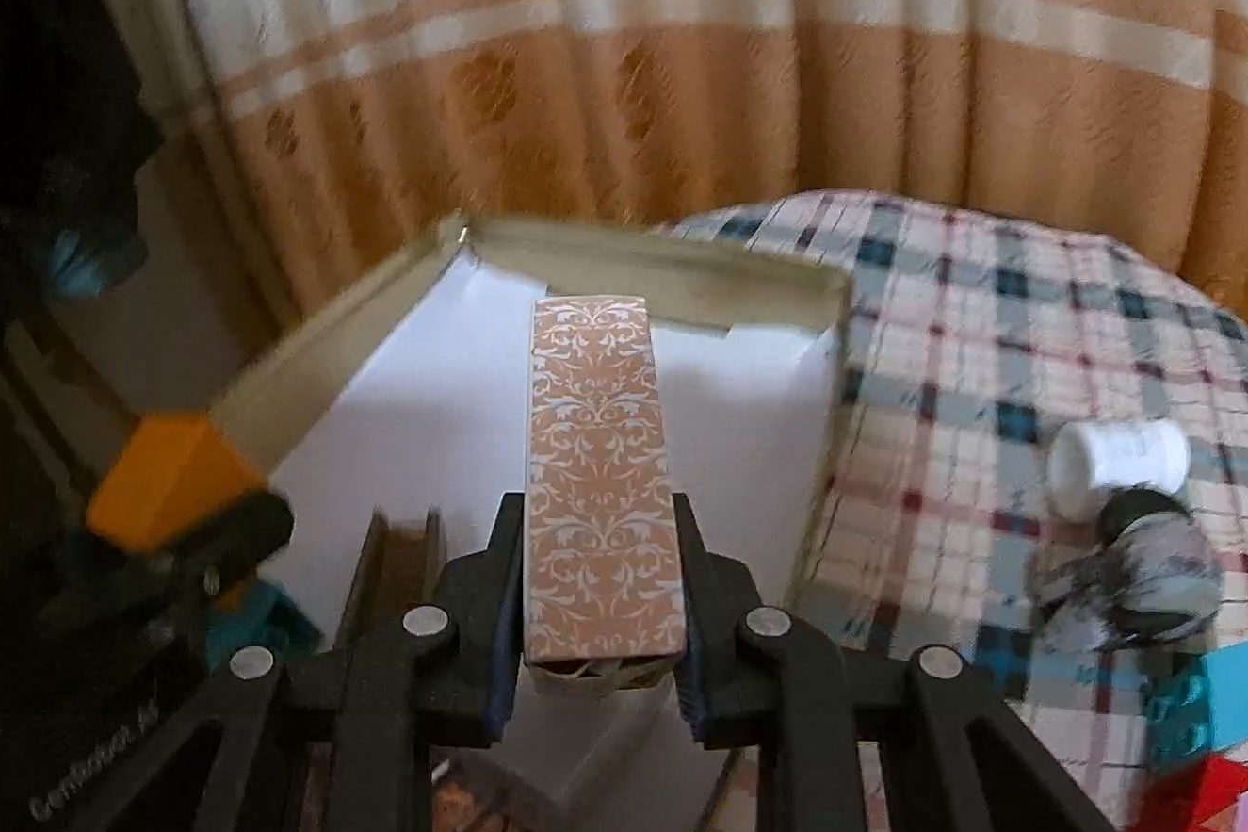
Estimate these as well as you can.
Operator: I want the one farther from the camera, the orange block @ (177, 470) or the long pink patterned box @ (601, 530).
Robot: orange block
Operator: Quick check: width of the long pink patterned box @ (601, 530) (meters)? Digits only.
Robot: 0.024
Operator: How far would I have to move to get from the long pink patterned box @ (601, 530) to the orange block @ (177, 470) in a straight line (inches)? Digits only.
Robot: 4.1
